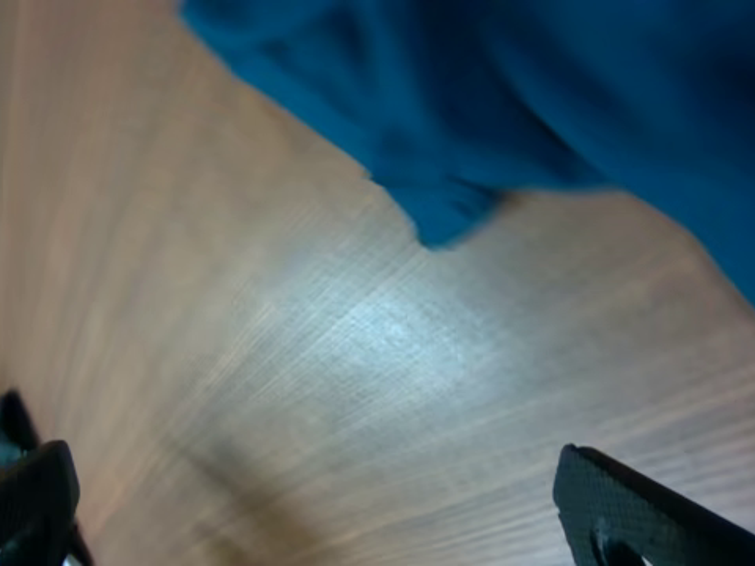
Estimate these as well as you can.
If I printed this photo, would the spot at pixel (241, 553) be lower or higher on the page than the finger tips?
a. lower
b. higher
a
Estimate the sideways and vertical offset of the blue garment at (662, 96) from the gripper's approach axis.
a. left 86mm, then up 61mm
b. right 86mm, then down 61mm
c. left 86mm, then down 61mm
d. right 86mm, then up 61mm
d
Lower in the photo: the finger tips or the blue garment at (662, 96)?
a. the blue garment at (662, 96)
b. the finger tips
b
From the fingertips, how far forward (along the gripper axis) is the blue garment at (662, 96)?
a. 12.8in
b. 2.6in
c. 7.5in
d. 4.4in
b
